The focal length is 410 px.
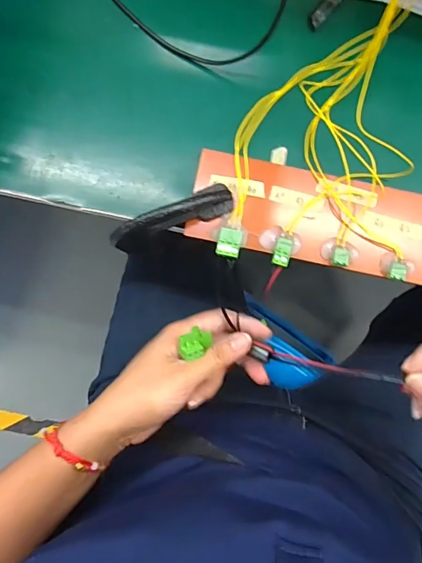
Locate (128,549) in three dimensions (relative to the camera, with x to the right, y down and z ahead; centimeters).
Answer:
(-4.1, 13.6, 22.8)

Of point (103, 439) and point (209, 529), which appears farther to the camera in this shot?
point (103, 439)

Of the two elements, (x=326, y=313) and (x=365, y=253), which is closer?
(x=365, y=253)

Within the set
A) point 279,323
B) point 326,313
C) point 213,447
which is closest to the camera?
point 213,447

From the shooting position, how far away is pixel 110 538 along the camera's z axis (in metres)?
0.235

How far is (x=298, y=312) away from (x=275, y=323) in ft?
0.602

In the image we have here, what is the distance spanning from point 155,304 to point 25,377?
67.0cm

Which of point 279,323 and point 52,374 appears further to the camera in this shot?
point 52,374

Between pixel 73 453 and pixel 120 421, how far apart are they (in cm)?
4.0

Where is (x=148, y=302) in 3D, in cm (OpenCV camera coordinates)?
(-8.3, 2.6, 58.4)

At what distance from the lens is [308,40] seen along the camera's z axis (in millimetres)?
368

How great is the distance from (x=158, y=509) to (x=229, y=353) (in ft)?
0.415

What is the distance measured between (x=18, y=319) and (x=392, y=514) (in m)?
0.963

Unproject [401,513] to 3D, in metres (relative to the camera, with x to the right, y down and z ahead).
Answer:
(0.198, 0.237, 0.429)

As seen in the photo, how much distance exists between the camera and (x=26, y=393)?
3.591 ft

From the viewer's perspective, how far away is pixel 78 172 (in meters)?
0.343

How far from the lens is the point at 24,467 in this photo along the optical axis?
13.61 inches

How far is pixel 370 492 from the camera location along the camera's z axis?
0.404 meters

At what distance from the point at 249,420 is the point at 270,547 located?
18.8 centimetres

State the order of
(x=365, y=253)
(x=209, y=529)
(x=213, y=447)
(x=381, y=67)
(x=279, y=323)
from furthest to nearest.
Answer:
(x=279, y=323)
(x=381, y=67)
(x=213, y=447)
(x=365, y=253)
(x=209, y=529)

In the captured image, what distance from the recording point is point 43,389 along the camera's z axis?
3.588 feet

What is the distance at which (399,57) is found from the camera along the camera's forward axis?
40.7 centimetres

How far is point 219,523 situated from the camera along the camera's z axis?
0.818 ft
